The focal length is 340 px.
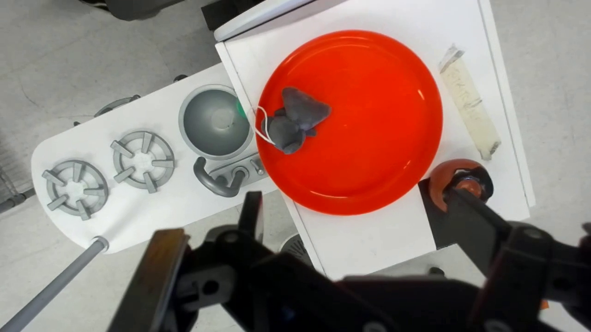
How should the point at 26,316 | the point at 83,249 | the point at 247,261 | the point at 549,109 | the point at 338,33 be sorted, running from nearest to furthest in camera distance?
the point at 247,261 < the point at 338,33 < the point at 26,316 < the point at 549,109 < the point at 83,249

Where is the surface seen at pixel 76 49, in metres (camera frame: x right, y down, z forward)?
(-0.692, -0.370, 1.077)

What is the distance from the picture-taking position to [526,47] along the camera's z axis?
110.0cm

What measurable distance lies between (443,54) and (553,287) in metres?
0.279

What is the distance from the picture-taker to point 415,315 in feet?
0.272

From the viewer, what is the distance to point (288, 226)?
1.279 meters

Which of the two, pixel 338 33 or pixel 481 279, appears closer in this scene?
pixel 338 33

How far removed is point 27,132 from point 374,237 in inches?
50.35

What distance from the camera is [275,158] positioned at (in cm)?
35.1

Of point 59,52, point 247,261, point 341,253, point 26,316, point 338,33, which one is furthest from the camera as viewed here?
point 59,52

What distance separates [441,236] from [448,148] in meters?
0.100

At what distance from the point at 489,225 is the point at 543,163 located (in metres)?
1.343

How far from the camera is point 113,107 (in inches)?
31.05

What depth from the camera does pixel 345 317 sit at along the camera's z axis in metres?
0.072

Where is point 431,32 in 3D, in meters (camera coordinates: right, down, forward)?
(0.131, -0.127, 0.323)

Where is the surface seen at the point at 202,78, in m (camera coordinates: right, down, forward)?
(-0.191, -0.181, 0.702)

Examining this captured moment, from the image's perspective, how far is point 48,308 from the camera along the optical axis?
1.359 metres

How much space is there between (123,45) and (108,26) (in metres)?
0.070

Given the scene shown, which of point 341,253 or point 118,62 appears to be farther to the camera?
point 118,62

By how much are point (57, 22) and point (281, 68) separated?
1.091 metres

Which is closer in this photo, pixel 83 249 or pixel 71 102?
pixel 71 102

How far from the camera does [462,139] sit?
0.353m

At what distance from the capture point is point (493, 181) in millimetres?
363
